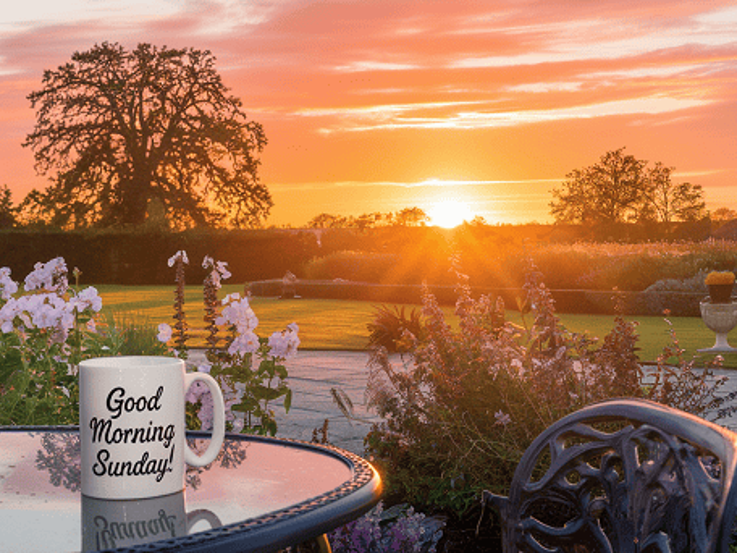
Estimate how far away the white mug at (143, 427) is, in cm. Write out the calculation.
Edge pixels: (79, 427), (225, 427)
Actual span ~ 25.5 cm
Span in the image = 225 - 79 = 146 px
Focal length ~ 850 px
Distance from the camera = focal length * actual span / span in the image = 850 * 25.5 / 146 = 148.5 cm
